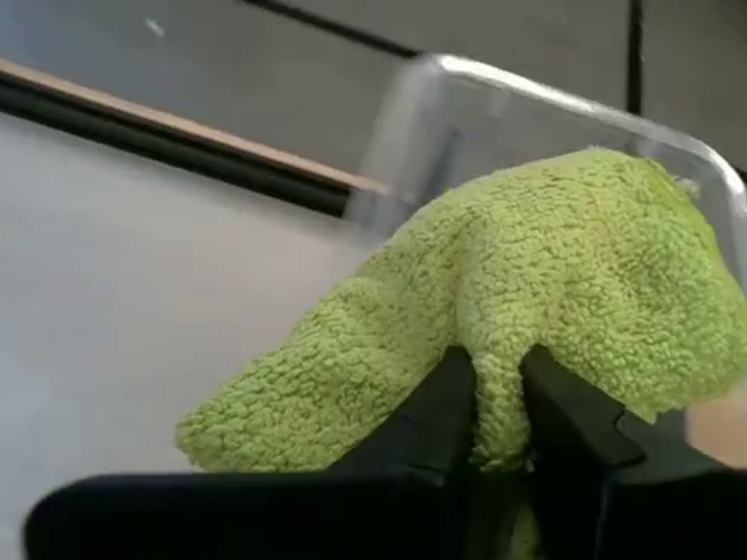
Depth-wise, along the approach, the light green towel located at (567, 296) lies in front of the fingers by 0.007 m.
The vertical component of the light green towel located at (567, 296)'s offset from the gripper axis, in the wrist image, is 0.014 m up.
To line the gripper up with the light green towel located at (567, 296), it needs to move 0.015 m right.
